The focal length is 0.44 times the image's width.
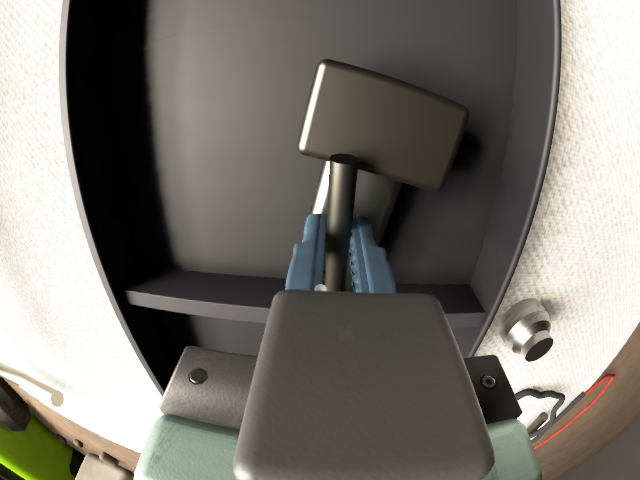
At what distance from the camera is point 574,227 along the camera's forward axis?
7.50 inches

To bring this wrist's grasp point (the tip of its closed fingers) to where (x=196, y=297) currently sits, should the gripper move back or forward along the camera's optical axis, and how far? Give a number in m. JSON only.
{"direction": "forward", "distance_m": 0.021}

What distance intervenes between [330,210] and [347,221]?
1.0 cm

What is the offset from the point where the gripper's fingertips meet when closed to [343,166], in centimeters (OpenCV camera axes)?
(0.0, -2.4, -4.7)

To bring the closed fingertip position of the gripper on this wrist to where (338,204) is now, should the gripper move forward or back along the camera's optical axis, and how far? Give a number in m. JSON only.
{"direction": "back", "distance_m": 0.035}

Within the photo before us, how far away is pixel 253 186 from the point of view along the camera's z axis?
183mm

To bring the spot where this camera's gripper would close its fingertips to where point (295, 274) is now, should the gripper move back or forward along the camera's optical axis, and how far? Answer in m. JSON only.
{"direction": "back", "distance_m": 0.059}

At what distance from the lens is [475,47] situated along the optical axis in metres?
0.131

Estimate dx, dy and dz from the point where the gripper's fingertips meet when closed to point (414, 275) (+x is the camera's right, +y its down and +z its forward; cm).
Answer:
(6.2, 3.5, 4.2)

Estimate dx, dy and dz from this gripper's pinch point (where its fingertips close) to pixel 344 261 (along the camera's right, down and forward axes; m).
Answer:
(0.003, 0.019, -0.011)

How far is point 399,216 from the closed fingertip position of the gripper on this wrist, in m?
0.049

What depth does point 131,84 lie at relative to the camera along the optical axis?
0.486ft

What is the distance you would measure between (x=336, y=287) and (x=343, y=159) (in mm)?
78

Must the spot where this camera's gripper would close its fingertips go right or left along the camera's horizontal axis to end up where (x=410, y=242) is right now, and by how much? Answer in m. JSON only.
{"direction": "right", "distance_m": 0.054}

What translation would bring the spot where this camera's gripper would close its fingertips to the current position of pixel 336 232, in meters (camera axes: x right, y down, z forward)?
(-0.002, 0.004, -0.025)

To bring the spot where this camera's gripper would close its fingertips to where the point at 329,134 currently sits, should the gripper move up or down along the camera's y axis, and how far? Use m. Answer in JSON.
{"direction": "up", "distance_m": 0.042}

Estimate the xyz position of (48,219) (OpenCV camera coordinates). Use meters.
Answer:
(-0.299, -0.023, 0.211)

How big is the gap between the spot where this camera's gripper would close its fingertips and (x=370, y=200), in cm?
2.5

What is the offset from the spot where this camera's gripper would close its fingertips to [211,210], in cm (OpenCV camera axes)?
(-8.8, -1.3, 2.4)
